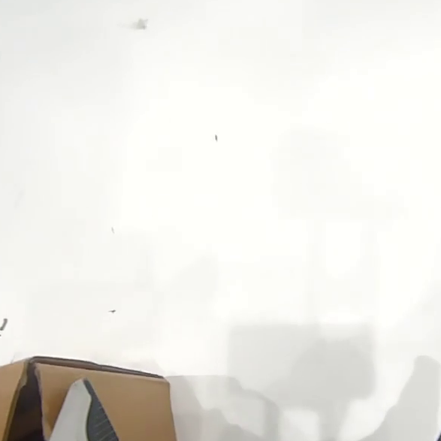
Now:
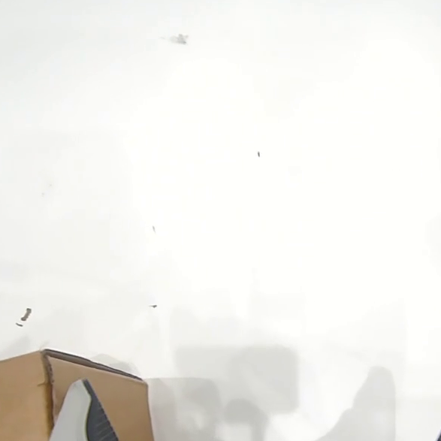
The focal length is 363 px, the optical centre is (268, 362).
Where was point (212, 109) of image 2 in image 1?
[169, 92]
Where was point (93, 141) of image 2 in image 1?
[56, 143]
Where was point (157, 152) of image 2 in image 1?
[114, 147]
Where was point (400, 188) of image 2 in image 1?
[374, 155]
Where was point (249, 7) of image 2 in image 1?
out of view
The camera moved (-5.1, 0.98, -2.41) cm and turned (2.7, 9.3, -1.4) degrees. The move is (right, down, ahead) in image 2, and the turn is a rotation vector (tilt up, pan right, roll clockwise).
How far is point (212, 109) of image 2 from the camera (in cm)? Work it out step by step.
Match in image 1: (169, 92)
Lens distortion: too large to triangulate
Depth by eye: about 21.9 cm
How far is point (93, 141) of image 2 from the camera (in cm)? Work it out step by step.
Match in image 1: (56, 143)
Lens distortion: too large to triangulate
Depth by eye: about 21.9 cm
